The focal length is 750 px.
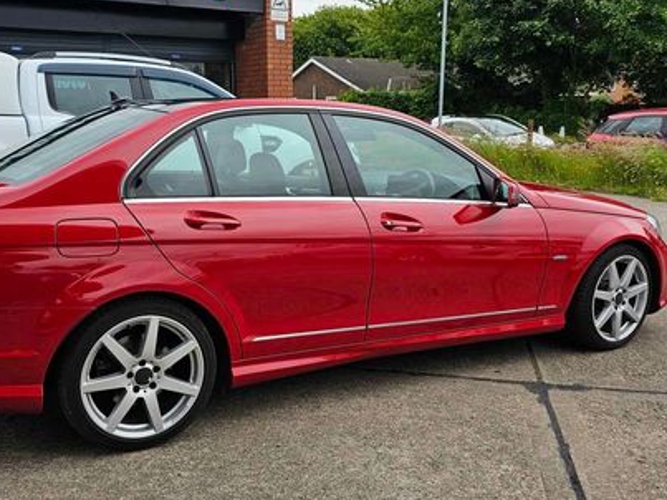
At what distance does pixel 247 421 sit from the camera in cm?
349

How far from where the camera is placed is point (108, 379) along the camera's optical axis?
2.98 meters

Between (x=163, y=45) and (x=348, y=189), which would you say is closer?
(x=348, y=189)

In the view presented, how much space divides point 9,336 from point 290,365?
1272 millimetres

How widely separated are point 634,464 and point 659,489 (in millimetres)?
194

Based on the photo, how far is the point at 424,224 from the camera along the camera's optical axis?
3.77 metres

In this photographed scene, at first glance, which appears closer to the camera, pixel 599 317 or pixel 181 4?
pixel 599 317

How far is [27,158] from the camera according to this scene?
3.39 meters

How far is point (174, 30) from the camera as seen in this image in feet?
37.0

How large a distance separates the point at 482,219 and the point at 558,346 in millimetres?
1179

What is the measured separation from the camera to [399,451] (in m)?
3.22

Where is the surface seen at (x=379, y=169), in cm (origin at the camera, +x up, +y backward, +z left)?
(41, -382, -23)

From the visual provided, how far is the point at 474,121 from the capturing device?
20.1 metres

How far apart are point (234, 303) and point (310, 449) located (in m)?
0.70

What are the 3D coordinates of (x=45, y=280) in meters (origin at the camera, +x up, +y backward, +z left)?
(-0.12, -2.78, 1.10)

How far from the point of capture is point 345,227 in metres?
3.52

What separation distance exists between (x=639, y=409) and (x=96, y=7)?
941cm

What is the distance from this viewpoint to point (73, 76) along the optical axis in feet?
21.3

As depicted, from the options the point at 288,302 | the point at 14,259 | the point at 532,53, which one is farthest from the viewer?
the point at 532,53

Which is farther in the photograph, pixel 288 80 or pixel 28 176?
pixel 288 80

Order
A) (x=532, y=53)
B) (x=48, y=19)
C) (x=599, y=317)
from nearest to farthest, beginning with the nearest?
(x=599, y=317) → (x=48, y=19) → (x=532, y=53)

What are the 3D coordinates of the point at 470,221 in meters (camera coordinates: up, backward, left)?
(0.15, -3.96, -0.71)

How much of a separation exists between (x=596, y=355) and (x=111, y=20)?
876cm
